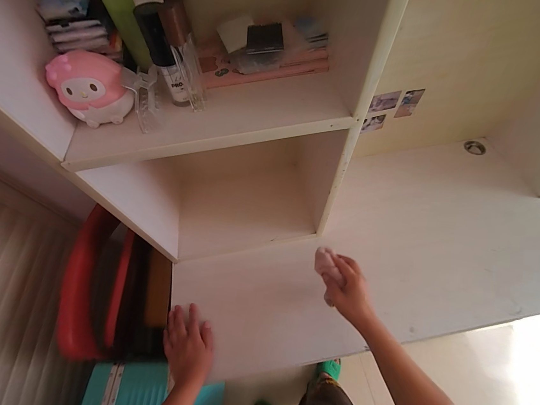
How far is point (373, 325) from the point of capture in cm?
41.4

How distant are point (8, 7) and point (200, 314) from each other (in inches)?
23.28

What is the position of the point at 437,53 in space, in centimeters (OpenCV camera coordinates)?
(39.5, -35.1, 55.8)

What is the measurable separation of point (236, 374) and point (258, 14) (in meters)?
0.717

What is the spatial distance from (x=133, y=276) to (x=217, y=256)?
1.238 feet

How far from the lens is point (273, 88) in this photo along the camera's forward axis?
14.75 inches

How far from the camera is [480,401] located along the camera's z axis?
1058mm

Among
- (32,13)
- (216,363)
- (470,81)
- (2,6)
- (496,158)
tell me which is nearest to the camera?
(2,6)

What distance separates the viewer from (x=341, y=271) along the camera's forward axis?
0.476 meters

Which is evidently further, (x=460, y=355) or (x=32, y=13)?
(x=460, y=355)

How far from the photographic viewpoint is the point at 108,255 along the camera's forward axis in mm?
682

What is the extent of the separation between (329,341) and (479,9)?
30.76 inches

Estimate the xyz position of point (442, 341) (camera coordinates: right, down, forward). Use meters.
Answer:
(0.836, 0.670, 1.147)

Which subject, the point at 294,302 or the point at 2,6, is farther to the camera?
the point at 294,302

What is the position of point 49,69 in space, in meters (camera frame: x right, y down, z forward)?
(-0.255, -0.154, 0.275)

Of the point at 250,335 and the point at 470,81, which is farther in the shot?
the point at 470,81

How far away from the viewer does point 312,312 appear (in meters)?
0.577

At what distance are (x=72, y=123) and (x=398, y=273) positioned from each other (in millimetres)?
801

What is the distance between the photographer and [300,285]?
60.9 cm

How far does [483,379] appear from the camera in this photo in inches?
42.22

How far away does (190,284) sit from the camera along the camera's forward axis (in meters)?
0.611

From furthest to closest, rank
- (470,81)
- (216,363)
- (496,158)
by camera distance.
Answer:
1. (496,158)
2. (470,81)
3. (216,363)

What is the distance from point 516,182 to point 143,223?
1.125 m
